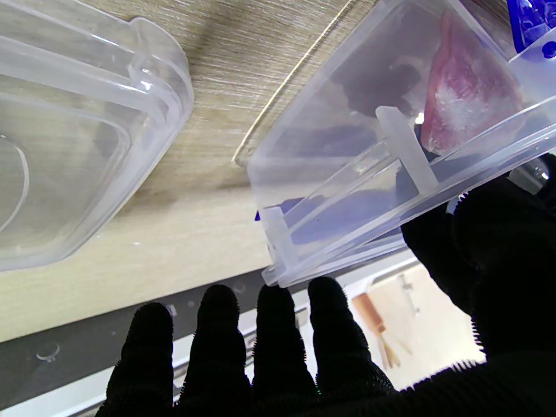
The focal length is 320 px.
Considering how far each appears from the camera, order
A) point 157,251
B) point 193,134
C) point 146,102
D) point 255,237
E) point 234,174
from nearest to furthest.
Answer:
point 146,102 → point 193,134 → point 234,174 → point 157,251 → point 255,237

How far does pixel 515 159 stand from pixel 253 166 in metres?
0.112

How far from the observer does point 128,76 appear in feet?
0.316

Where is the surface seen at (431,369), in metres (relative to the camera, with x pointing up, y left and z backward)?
(-0.353, -0.335, -0.670)

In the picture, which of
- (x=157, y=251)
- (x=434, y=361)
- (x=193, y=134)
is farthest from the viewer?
(x=434, y=361)

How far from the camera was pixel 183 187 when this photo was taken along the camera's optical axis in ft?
0.577

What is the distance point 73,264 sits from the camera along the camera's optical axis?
0.224 metres

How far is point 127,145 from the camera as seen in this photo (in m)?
0.126

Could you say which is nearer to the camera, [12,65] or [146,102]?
[12,65]

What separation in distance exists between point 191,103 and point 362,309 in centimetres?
65.4

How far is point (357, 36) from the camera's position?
0.109 metres

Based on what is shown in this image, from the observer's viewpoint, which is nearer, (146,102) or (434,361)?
(146,102)

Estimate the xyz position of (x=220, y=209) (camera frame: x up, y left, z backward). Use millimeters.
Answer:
(-1, 41, -229)

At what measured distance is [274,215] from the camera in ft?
0.394

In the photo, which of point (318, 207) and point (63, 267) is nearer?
point (318, 207)

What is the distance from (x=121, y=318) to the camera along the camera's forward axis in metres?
0.423

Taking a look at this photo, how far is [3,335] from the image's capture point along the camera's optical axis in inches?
13.07

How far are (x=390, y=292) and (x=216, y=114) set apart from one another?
0.708m

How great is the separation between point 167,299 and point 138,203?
32.9 cm

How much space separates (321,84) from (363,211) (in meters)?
0.049

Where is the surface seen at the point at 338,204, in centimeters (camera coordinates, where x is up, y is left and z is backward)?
(0.1, -2.0, -10.3)

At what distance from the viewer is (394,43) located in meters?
0.100

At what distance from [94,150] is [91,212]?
0.053m
